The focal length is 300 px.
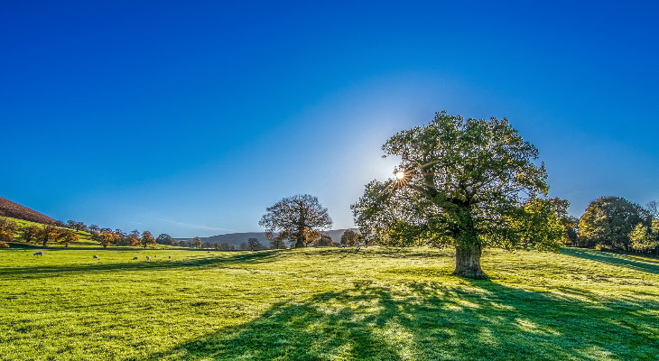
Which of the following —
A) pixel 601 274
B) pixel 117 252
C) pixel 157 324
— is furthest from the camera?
pixel 117 252

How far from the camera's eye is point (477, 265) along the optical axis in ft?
93.7

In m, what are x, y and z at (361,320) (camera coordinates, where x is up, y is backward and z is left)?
(-5.52, -11.89, -1.26)

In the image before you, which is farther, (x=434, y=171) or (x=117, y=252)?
(x=117, y=252)

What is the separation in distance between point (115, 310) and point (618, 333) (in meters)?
19.8

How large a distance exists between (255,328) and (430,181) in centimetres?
2341

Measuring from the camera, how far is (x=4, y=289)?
56.5 feet

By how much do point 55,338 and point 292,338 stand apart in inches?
282

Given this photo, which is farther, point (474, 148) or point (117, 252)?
point (117, 252)

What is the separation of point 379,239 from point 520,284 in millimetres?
12559

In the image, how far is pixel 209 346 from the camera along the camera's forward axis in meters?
8.81

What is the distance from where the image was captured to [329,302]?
1538 centimetres

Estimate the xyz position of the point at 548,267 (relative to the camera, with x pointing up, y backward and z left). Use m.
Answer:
(-10.53, -36.53, -26.47)

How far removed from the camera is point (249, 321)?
452 inches

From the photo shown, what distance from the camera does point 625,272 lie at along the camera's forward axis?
113 feet

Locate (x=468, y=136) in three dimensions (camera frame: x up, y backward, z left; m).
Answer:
(4.00, -27.62, -12.67)

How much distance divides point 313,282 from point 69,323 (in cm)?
1543

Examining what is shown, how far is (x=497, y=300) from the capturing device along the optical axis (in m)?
17.3

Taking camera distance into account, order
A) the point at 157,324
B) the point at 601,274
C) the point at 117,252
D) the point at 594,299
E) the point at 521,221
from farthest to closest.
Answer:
the point at 117,252 → the point at 601,274 → the point at 521,221 → the point at 594,299 → the point at 157,324

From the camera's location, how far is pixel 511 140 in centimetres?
2919

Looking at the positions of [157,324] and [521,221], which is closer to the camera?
[157,324]

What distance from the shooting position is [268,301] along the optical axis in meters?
15.4

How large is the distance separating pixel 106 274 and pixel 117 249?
172 ft
